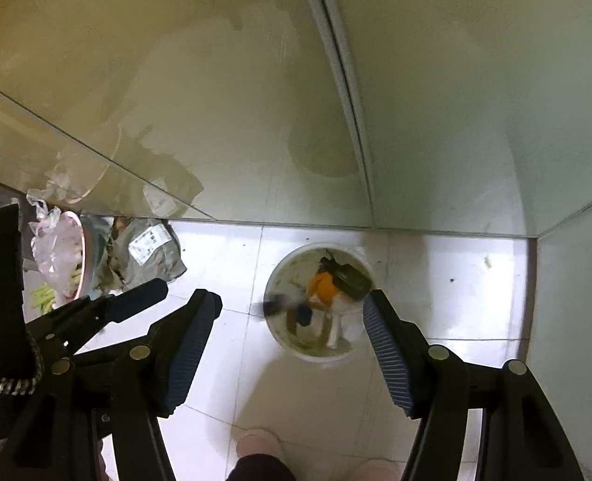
Operator: How far from pixel (268, 7) is pixel (226, 86) in centimeters?
Robot: 6.2
Operator: Pixel (487, 239) is it farther from camera than pixel (268, 7)? True or false?
Robot: true
Operator: depth from camera for pixel (280, 33)
I need it in centimeters.
Robot: 9.9
Operator: Which object lies further away from the lens, pixel (263, 247) or pixel (123, 37)?
Robot: pixel (263, 247)
Operator: Does the gap between the lens and pixel (274, 76) exceed 30 cm? True or false?
Robot: false
Operator: Less than 6 cm between the lens and pixel (226, 86)? True or false?
Robot: false
